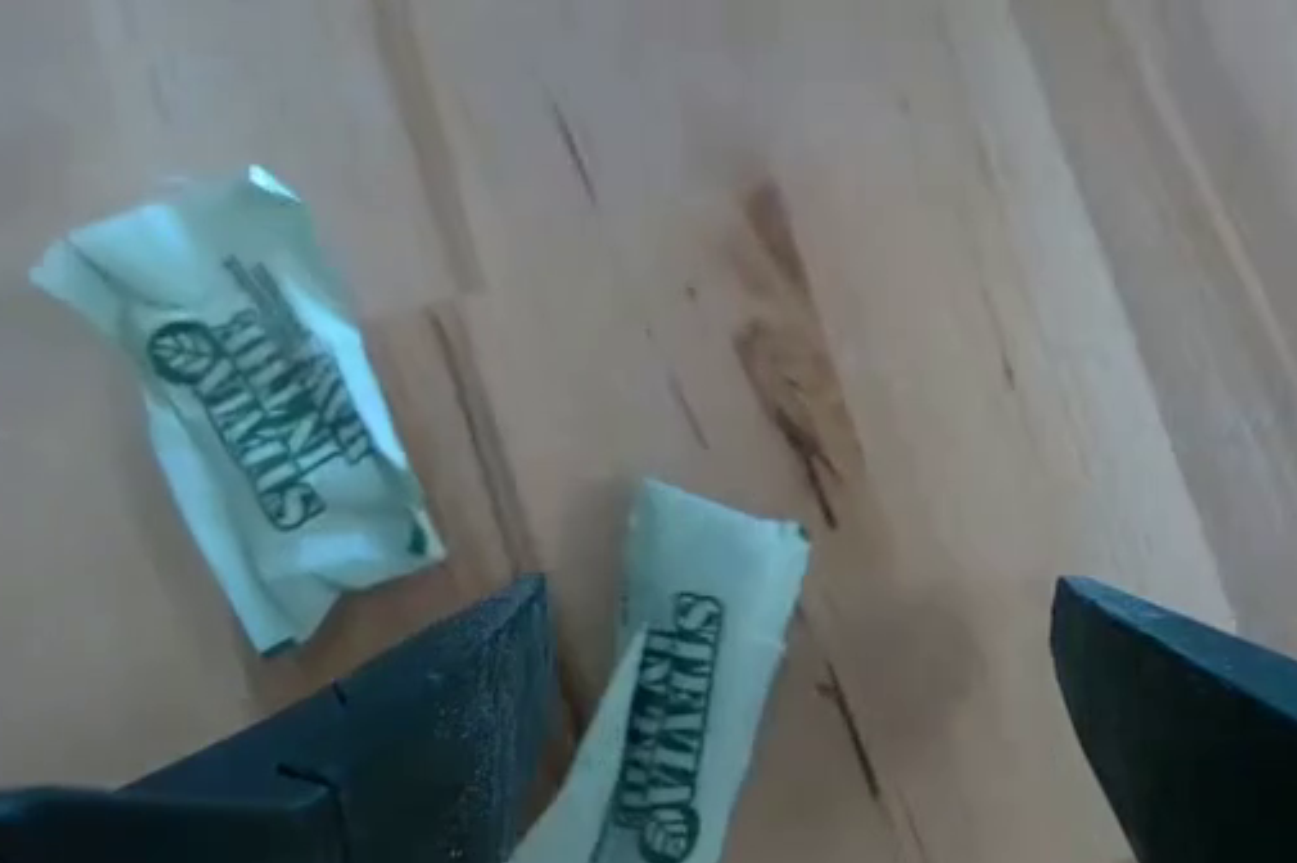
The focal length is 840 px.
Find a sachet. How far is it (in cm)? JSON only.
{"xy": [666, 725], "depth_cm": 10.7}
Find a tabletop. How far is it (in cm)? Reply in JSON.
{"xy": [979, 283], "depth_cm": 12.2}
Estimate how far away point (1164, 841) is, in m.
0.084
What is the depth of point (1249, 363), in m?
0.123
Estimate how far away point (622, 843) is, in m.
0.106
